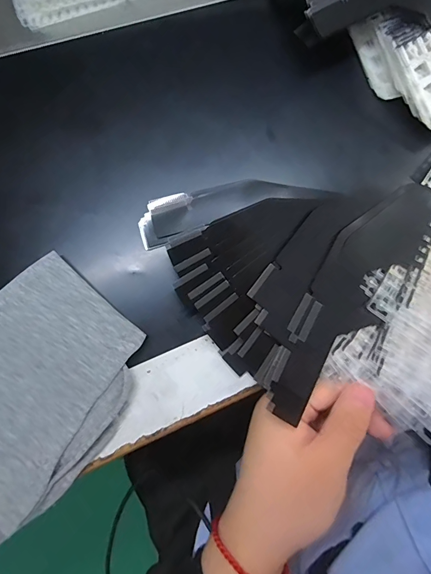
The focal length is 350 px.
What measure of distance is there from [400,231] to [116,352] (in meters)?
0.21

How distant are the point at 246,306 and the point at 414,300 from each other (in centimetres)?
11.2

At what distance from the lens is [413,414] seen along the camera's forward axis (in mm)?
242

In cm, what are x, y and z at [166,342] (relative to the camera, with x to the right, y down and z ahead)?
(-3.4, 3.5, 25.1)

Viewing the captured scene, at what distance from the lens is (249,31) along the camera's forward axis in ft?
0.92

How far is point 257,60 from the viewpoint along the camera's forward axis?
0.910ft

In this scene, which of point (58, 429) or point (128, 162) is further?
point (128, 162)

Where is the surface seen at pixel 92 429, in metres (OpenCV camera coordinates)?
(-0.076, 0.084, 0.234)

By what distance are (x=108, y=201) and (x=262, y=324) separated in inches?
5.57

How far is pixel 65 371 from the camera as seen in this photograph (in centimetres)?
23.6

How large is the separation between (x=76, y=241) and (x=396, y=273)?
0.737 feet

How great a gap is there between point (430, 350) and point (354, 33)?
0.854ft

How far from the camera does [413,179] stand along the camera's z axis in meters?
0.27

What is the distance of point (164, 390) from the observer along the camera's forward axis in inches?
9.81

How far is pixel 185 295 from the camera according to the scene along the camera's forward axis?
0.24 m

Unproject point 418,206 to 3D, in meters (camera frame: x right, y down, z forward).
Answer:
(0.147, -0.061, 0.258)

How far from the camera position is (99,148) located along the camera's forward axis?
26.2cm

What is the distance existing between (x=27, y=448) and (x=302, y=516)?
17.1 cm

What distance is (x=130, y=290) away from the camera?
251 millimetres
